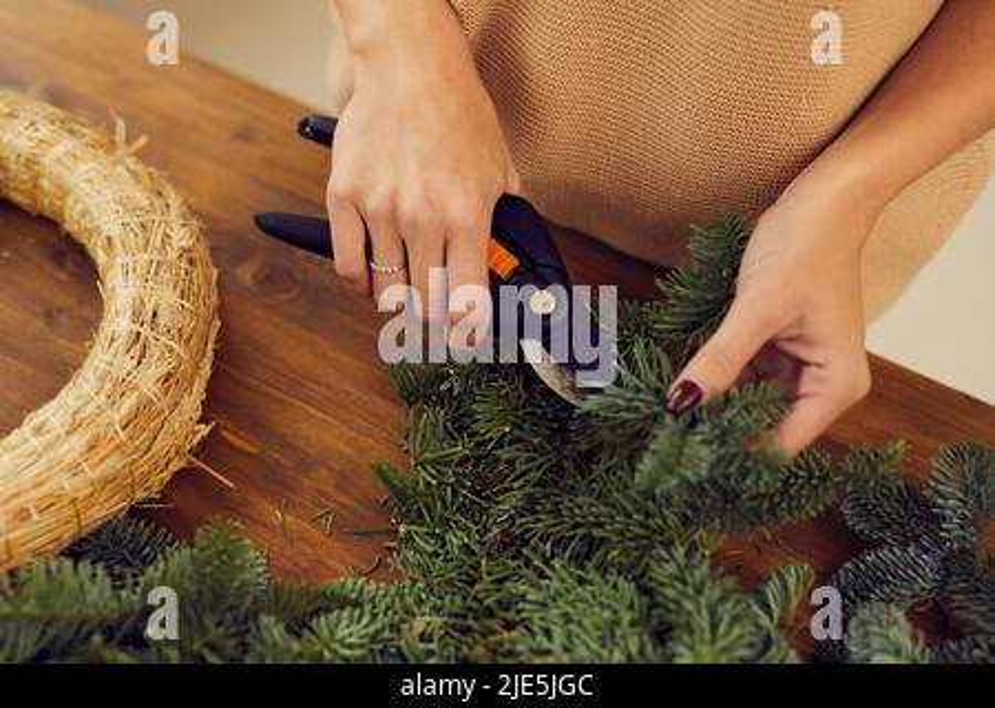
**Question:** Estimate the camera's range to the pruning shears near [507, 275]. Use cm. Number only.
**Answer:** 85.4

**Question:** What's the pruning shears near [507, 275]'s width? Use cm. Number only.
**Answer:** 6.5

